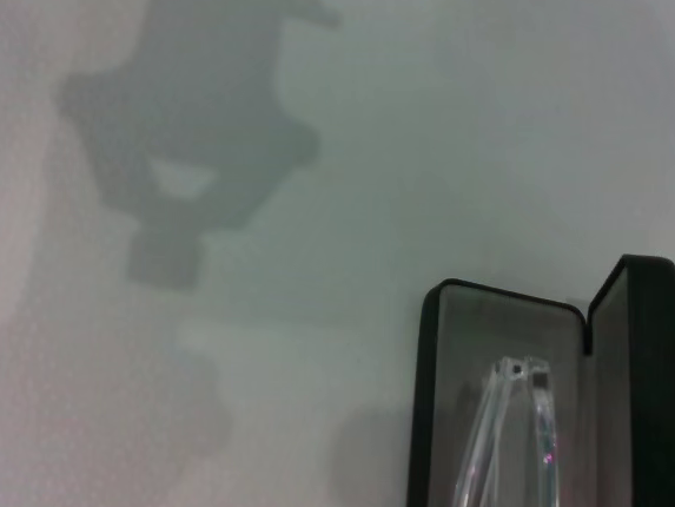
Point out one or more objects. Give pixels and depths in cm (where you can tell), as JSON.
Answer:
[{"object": "glasses", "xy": [508, 439]}, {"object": "case", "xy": [461, 368], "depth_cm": 26.6}]

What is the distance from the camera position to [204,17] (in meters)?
0.299

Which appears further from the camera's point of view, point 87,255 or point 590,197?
point 590,197

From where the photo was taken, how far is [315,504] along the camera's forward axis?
25.2 centimetres

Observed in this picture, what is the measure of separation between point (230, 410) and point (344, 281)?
0.066 metres

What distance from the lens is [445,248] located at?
29.9 cm

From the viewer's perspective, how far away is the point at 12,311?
242mm

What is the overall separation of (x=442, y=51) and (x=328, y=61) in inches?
2.29

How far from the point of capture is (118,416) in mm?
242

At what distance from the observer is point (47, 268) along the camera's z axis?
0.249 meters

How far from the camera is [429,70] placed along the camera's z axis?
32.7 centimetres

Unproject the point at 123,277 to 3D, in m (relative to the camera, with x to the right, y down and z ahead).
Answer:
(-0.076, 0.009, 0.255)

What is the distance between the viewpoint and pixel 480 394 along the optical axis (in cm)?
26.4

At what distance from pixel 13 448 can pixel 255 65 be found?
0.171 metres

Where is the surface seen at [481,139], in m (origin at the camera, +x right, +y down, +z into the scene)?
(0.065, -0.052, 0.323)

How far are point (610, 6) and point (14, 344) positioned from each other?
32.7cm
